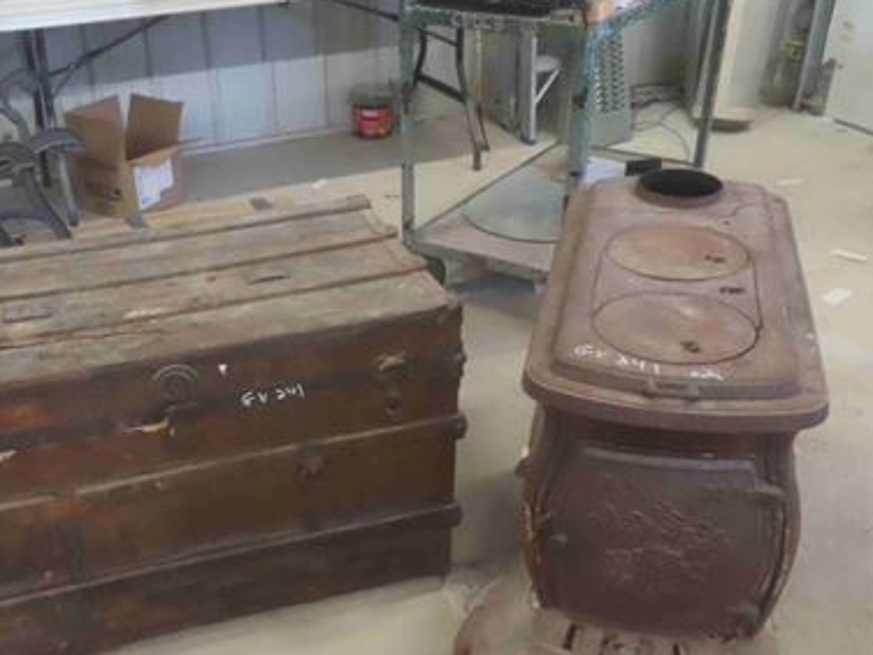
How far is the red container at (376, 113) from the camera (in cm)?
418.0
